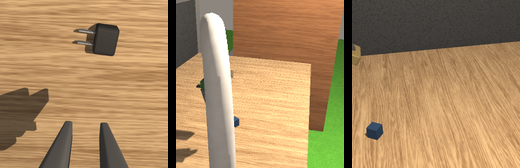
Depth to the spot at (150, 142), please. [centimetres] About 29.8 cm from the camera.
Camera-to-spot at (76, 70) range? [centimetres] Depth: 24.2 cm.
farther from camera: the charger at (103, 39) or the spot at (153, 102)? The spot at (153, 102), by depth.
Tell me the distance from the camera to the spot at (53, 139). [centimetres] 29.9 cm from the camera.
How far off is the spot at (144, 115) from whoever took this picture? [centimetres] About 27.4 cm from the camera.
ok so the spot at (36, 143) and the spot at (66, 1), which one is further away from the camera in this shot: I'd go with the spot at (36, 143).
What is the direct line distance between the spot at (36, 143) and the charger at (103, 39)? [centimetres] Just about 19.4 cm.
